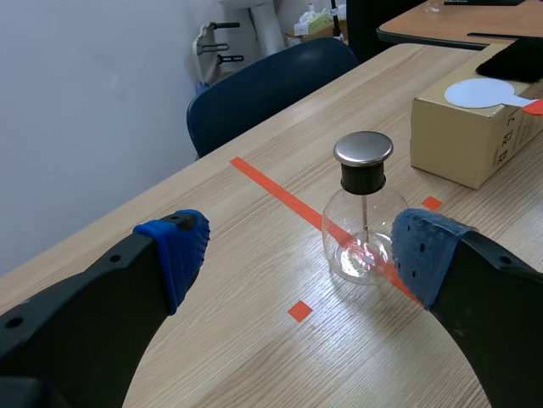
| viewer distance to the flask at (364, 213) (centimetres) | 30.9 |
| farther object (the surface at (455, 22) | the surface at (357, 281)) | surface at (455, 22) |
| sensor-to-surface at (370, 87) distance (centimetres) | 67.1 |
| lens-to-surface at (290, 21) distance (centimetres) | 231.8 |
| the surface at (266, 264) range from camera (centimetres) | 41.6 |
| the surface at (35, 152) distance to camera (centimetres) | 110.2 |
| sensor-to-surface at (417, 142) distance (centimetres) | 44.3 |
